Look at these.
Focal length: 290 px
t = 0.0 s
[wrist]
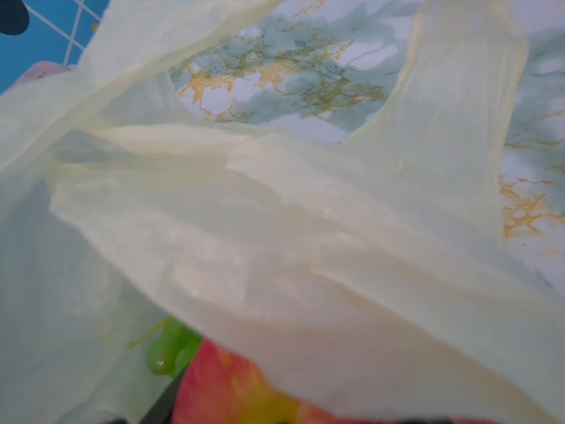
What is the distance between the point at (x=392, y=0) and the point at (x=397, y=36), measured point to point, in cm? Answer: Roughly 3.2 centimetres
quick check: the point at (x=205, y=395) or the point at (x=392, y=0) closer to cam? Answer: The point at (x=205, y=395)
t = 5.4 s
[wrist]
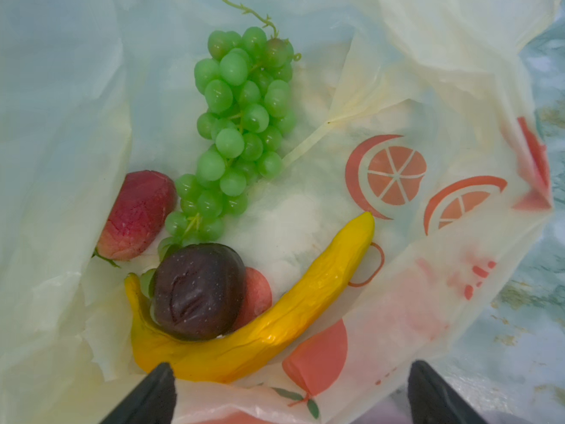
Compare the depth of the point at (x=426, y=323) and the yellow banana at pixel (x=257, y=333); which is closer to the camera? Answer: The point at (x=426, y=323)
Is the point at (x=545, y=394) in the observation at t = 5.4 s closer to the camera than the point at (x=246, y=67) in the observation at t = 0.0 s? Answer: Yep
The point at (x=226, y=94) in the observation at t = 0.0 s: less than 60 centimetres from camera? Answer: Yep
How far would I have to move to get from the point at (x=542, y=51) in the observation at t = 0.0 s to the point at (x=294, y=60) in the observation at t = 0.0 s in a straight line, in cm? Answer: Roughly 16.5 centimetres
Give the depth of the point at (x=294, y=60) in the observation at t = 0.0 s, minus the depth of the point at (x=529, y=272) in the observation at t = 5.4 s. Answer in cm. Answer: 5.2 centimetres
